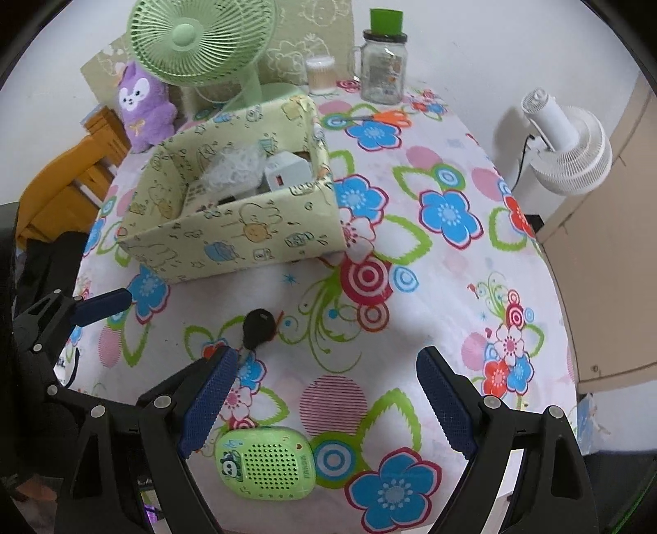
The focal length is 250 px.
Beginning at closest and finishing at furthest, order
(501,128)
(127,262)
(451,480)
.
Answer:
(451,480) < (127,262) < (501,128)

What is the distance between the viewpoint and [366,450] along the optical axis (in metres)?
0.179

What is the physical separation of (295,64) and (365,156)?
12.39 inches

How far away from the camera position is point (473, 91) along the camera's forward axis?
429mm

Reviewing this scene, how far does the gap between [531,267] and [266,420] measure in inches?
12.99

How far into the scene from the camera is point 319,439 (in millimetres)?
186

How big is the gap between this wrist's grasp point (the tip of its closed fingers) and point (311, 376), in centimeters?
9.4

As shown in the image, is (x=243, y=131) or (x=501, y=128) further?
(x=501, y=128)

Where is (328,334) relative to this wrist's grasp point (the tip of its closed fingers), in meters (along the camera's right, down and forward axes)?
(0.001, 0.011, 0.094)

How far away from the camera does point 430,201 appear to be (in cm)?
27.1

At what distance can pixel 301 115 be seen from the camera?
0.237 meters

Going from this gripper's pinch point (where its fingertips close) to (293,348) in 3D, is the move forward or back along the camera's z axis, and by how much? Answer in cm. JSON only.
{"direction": "forward", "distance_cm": 9.0}

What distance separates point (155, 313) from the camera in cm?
24.4

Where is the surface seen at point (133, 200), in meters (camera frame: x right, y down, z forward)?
(-0.192, -0.080, 0.187)

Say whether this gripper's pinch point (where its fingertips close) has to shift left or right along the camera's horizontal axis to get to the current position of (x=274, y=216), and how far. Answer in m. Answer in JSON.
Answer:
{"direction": "left", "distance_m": 0.039}

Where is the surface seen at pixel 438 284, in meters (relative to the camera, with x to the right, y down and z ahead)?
(0.109, 0.003, 0.231)

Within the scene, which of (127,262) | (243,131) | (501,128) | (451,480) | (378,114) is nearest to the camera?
(451,480)

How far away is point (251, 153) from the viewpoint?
0.799 feet

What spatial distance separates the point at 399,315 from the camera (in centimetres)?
22.3

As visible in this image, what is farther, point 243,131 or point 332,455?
point 243,131

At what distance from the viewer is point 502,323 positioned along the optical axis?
8.21 inches

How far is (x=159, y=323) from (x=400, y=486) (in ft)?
0.977

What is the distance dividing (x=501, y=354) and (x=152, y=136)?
660 millimetres

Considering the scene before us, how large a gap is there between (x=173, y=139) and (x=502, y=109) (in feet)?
2.592

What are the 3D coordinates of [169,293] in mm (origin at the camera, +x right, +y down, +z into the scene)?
(-182, 15, 252)

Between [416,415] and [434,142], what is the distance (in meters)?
0.360
